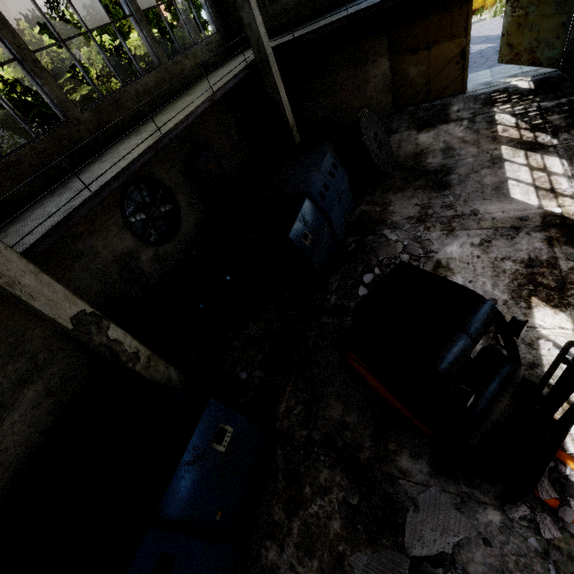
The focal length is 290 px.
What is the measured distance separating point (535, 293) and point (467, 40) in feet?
34.4

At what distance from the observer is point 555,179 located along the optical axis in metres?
6.96

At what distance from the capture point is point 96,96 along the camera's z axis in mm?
13086

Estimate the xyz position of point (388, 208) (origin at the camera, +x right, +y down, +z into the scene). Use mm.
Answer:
(3004, -2316, 8469)

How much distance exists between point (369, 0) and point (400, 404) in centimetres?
1192

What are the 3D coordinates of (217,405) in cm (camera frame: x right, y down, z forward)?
(-104, 178, 429)

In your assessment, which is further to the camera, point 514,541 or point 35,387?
point 35,387

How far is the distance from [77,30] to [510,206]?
58.6ft

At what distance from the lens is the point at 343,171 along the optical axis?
27.7 ft

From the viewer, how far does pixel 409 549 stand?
3.76 metres

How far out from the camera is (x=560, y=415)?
4.10m

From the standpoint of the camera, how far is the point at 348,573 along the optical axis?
12.5 ft

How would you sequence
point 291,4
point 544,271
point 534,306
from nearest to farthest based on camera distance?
1. point 534,306
2. point 544,271
3. point 291,4

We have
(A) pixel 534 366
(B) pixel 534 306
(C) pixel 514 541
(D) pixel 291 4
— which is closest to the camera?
(C) pixel 514 541

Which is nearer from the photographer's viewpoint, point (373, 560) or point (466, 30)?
point (373, 560)

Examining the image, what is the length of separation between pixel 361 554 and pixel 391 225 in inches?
274

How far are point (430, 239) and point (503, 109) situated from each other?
22.0ft

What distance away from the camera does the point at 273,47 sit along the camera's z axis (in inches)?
394

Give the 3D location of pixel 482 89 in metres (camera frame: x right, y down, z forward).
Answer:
(7.64, -7.71, 11.19)

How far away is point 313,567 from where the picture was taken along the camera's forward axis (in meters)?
3.97

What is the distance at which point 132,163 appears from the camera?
236 inches

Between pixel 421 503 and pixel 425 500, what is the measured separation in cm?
8
